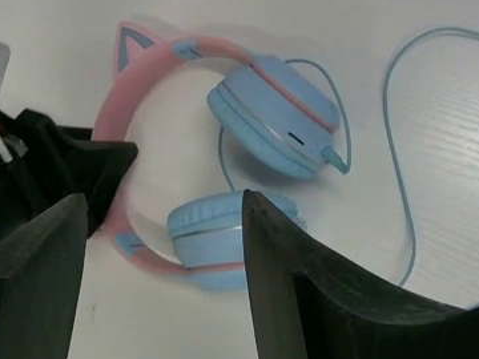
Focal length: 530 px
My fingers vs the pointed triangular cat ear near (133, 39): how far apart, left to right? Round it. Left by 3cm
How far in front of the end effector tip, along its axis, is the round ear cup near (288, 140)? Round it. 11cm
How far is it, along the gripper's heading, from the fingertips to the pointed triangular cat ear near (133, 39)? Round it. 26cm
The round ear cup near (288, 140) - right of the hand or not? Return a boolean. True
